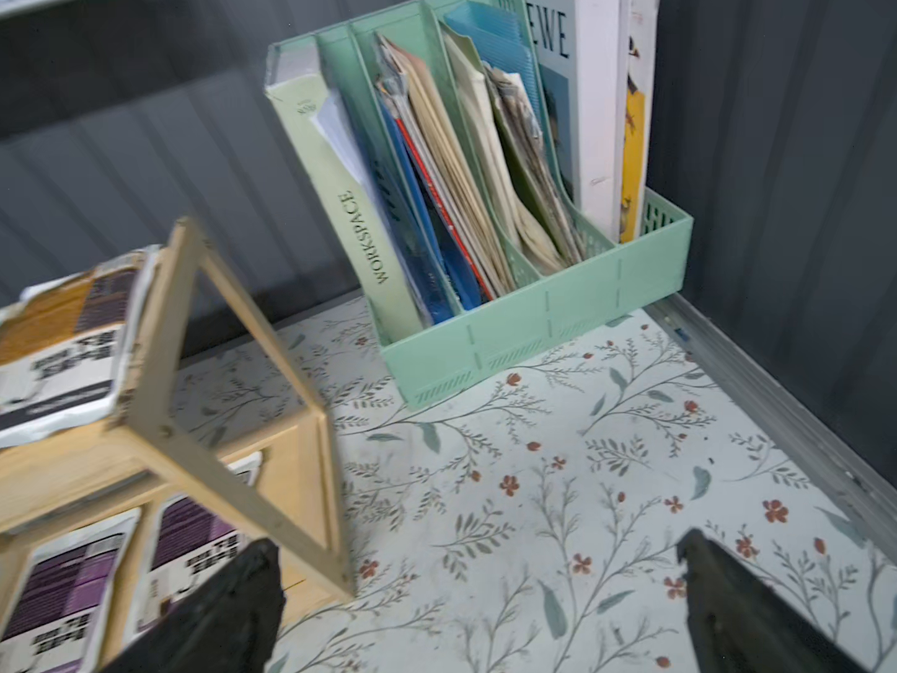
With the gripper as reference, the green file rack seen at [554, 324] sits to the right.
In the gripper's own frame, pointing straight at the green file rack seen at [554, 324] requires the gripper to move down.
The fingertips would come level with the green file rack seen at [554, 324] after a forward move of 33 centimetres.
